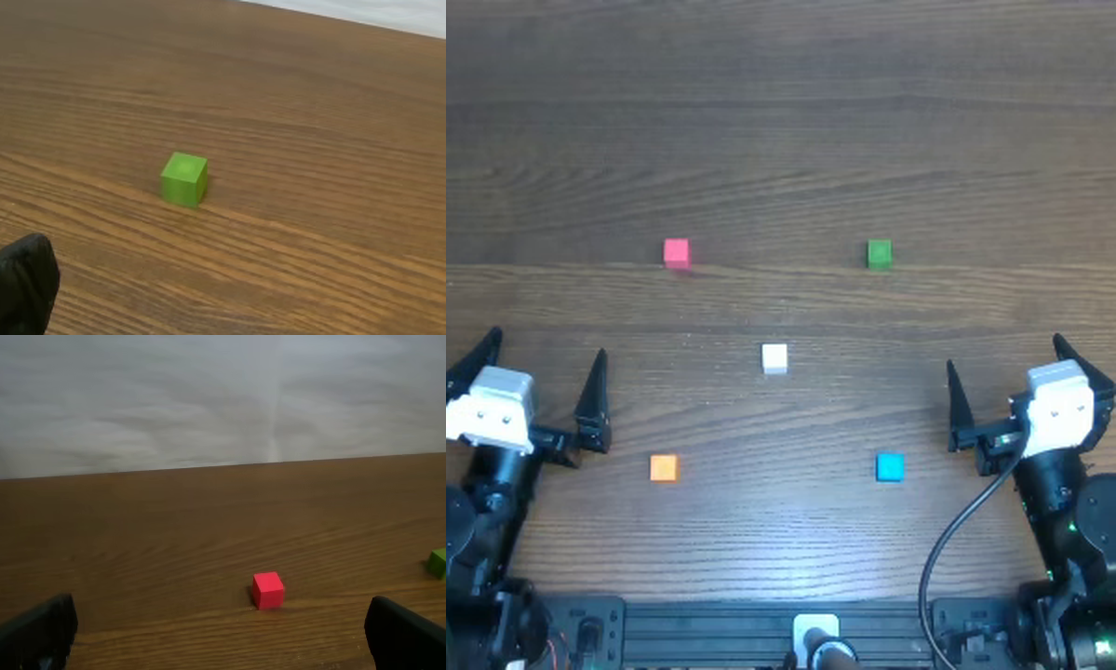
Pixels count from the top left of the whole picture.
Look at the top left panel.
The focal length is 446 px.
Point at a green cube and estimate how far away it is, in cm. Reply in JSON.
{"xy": [184, 178], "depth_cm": 31.8}
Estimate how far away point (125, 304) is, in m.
0.26
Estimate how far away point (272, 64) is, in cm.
50.9
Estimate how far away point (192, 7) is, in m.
0.61
